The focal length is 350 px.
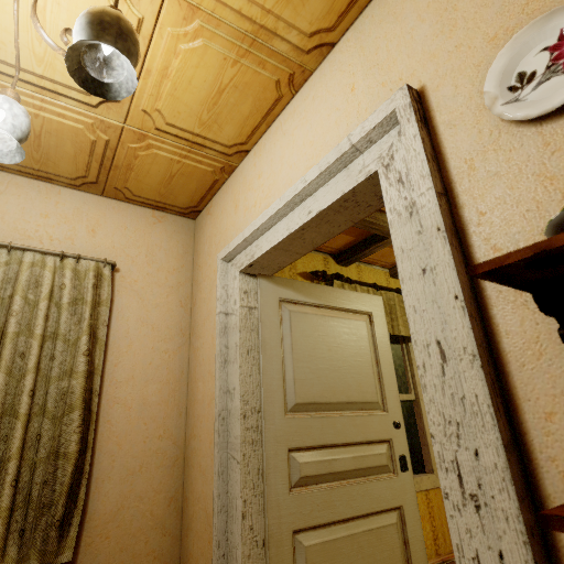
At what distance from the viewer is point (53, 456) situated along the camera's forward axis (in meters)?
1.89

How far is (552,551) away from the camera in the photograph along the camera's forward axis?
77 centimetres

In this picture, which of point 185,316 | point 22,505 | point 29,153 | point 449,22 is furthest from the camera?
point 185,316

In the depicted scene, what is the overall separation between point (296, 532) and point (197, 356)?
3.94 ft

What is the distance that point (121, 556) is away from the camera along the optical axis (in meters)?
2.06

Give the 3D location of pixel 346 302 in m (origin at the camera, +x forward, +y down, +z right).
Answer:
(2.55, 0.14, 0.45)

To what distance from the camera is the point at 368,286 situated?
12.9 feet

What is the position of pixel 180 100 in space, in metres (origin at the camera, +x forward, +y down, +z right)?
(1.89, -1.01, -0.57)

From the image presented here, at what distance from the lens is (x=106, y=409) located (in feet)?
7.33

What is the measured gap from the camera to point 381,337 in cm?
264

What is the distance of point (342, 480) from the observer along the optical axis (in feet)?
6.85

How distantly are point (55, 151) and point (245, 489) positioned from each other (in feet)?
7.55

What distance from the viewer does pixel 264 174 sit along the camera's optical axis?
81.7 inches

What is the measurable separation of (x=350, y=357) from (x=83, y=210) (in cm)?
221

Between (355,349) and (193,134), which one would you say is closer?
(193,134)

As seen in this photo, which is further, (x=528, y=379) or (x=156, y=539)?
(x=156, y=539)

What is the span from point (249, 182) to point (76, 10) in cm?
118

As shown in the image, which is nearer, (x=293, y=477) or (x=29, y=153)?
(x=293, y=477)

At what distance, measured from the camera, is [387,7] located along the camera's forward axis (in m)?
1.41

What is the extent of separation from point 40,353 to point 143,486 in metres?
1.05

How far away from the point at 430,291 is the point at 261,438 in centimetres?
127

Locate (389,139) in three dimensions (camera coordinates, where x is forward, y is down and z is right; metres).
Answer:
(1.28, -0.52, 0.38)

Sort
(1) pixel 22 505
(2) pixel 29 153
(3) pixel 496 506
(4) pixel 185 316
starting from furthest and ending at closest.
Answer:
1. (4) pixel 185 316
2. (2) pixel 29 153
3. (1) pixel 22 505
4. (3) pixel 496 506
